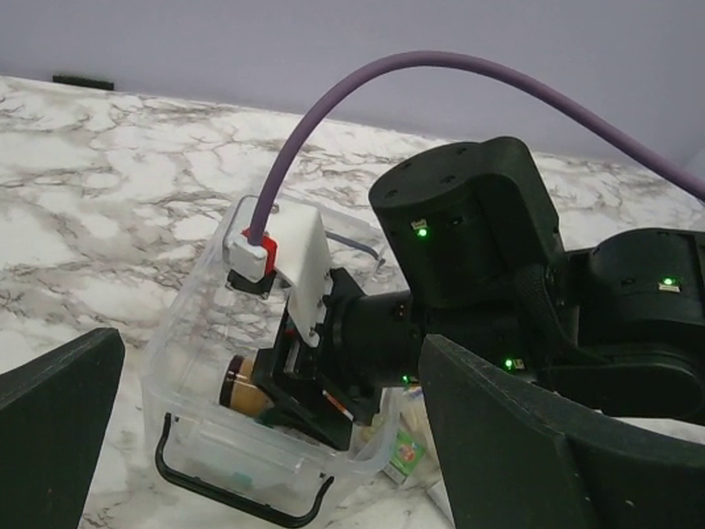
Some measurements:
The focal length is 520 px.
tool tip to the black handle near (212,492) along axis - 4 centimetres
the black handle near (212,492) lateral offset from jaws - Left 5 centimetres
